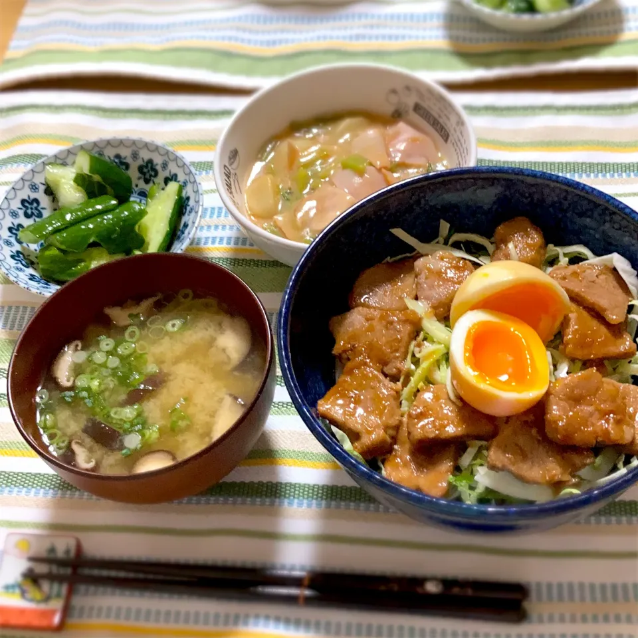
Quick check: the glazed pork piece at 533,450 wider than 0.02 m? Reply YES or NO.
YES
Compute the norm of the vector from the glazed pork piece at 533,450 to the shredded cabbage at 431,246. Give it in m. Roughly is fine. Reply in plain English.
From the glazed pork piece at 533,450 to the shredded cabbage at 431,246 it is 0.11 m.
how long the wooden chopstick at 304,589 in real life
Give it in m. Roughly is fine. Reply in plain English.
The longest visible dimension of the wooden chopstick at 304,589 is 0.21 m.
